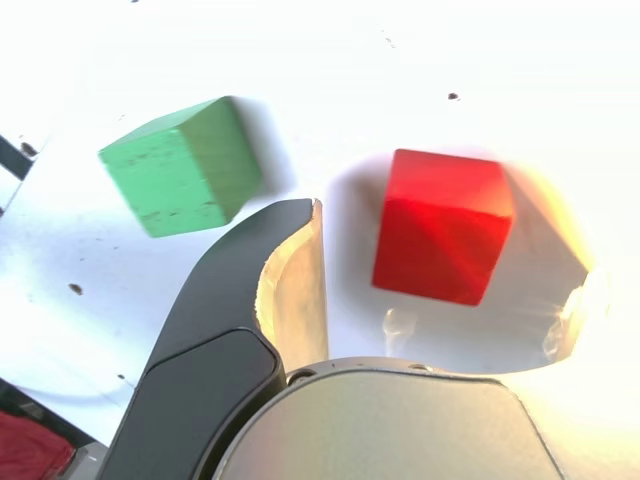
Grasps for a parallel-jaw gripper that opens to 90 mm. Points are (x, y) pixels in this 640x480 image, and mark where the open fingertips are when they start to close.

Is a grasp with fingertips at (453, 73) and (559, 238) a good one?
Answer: No

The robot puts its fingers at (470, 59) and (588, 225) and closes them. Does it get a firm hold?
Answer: No

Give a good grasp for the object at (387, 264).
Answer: [[358, 197], [514, 222]]

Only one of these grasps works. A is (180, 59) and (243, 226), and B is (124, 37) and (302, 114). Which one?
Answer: A

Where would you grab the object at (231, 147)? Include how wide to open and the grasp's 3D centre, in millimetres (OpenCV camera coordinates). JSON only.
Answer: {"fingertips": [[149, 73], [240, 225]], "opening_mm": 73, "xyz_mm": [-50, -36, 167]}

